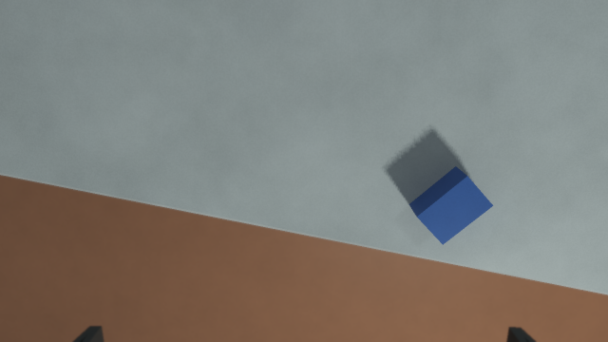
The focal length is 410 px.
From where the picture was taken, point column 127, row 240 is about 1126 mm away.
Along the camera's viewing axis, point column 271, row 121 is 203 mm out.
The segment joining point column 271, row 121 and the block at column 450, row 205 has a length of 95 mm.
The direct distance between point column 155, row 101 and point column 410, row 157 works out to 128 mm.
Point column 410, row 157 has a depth from the camera of 208 mm.
